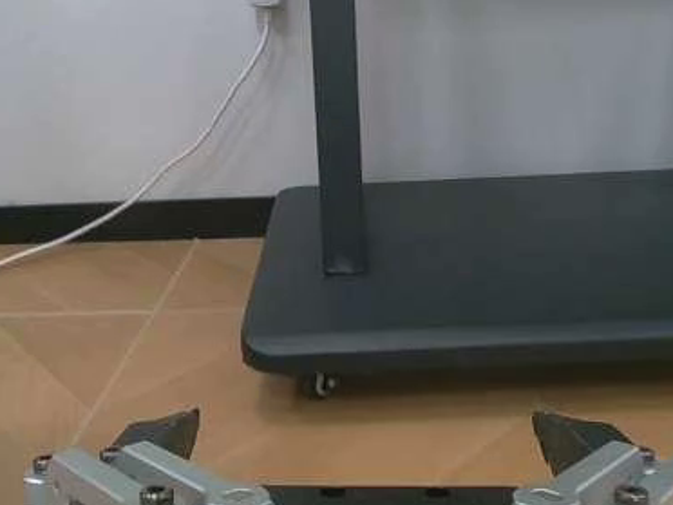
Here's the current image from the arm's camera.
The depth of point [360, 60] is 92 cm.
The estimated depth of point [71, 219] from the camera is 102 cm.
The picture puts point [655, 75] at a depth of 92 cm.
